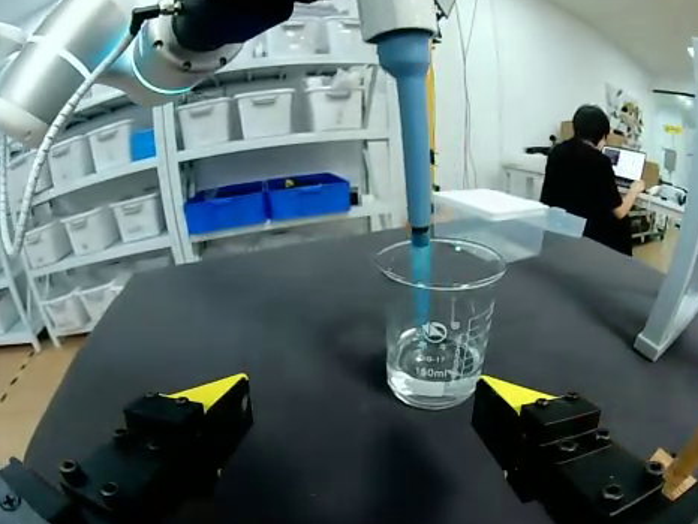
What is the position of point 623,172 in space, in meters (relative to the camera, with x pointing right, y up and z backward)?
(1.680, 0.567, -1.338)

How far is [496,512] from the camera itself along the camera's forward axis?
0.093m

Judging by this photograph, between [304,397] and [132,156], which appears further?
[132,156]

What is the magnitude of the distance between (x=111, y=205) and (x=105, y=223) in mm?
121

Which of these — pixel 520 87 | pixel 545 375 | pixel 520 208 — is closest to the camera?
pixel 545 375

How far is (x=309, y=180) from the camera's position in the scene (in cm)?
195.1

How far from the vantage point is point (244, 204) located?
1.438m

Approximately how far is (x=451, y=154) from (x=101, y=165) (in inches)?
92.60

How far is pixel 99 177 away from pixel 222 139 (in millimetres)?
706

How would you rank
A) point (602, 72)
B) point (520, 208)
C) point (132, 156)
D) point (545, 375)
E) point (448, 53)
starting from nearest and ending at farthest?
point (545, 375) → point (520, 208) → point (132, 156) → point (448, 53) → point (602, 72)

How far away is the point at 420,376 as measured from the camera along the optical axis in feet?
0.506

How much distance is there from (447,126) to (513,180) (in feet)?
2.189

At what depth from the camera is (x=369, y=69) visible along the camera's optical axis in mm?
1641

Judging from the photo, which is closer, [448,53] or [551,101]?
[448,53]

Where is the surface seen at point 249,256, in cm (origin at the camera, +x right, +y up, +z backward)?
(-13.8, 0.8, -42.5)

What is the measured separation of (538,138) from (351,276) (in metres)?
2.990

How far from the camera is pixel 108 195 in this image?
162.3 cm

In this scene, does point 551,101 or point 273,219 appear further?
point 551,101

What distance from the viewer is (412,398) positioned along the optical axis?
0.537ft

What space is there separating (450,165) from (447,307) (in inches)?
94.05

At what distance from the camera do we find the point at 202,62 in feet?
0.690

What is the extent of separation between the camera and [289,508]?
109 mm

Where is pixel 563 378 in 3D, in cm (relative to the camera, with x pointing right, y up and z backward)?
(14.0, -7.6, -16.2)
